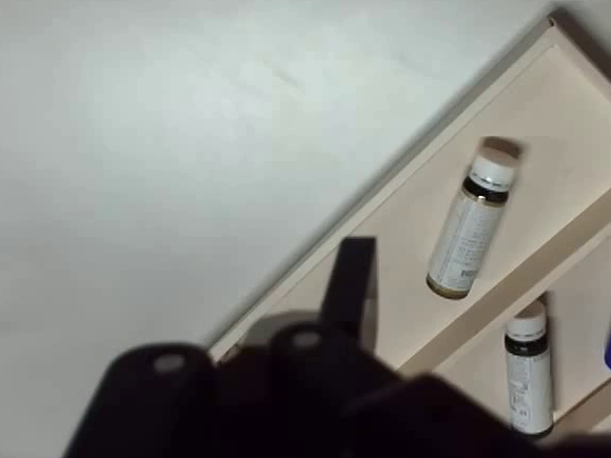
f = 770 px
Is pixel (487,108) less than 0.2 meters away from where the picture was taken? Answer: Nope.
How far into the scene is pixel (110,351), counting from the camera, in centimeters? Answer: 47.2 centimeters.
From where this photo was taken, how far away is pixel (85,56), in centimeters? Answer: 39.4 centimeters.
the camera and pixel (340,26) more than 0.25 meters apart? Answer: Yep.
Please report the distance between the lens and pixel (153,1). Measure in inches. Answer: 14.8 inches.
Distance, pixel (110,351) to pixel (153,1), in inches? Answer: 8.0 inches.
